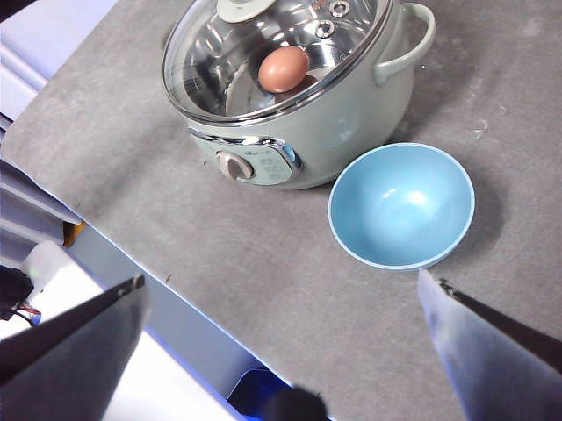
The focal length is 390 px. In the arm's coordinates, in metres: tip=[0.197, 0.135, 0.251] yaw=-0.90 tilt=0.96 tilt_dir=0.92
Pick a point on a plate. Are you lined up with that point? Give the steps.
Plate: at (439, 174)
Spot straight below the gripper: (382, 384)
Error right in the image ≈ 0.074 m
Error up in the image ≈ 0.158 m
Image right, in the arm's axes = (cos(yaw), sin(yaw)) = (cos(-0.90), sin(-0.90)) = (0.622, -0.783)
Image up, in the arm's axes = (-sin(yaw), cos(yaw)) = (0.783, 0.622)
Move = error right * image right + error up * image up = 0.074 * (0.622, -0.783) + 0.158 * (0.783, 0.622) = (0.170, 0.040) m
New position = tip + move = (0.197, 0.135) + (0.170, 0.040) = (0.367, 0.175) m
Length of the move = sqrt(0.170^2 + 0.040^2) = 0.175 m
Lined up (within 0.02 m)? 0.175 >= 0.02, so no
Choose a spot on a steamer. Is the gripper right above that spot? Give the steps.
Steamer: at (342, 131)
Spot straight below the gripper: (382, 384)
Error right in the image ≈ 0.002 m
Error up in the image ≈ 0.195 m
Image right, in the arm's axes = (cos(yaw), sin(yaw)) = (cos(-0.90), sin(-0.90)) = (0.622, -0.783)
Image up, in the arm's axes = (-sin(yaw), cos(yaw)) = (0.783, 0.622)
Move = error right * image right + error up * image up = 0.002 * (0.622, -0.783) + 0.195 * (0.783, 0.622) = (0.154, 0.120) m
New position = tip + move = (0.197, 0.135) + (0.154, 0.120) = (0.351, 0.255) m
Length of the move = sqrt(0.154^2 + 0.120^2) = 0.195 m
Lined up (within 0.02 m)? 0.195 >= 0.02, so no
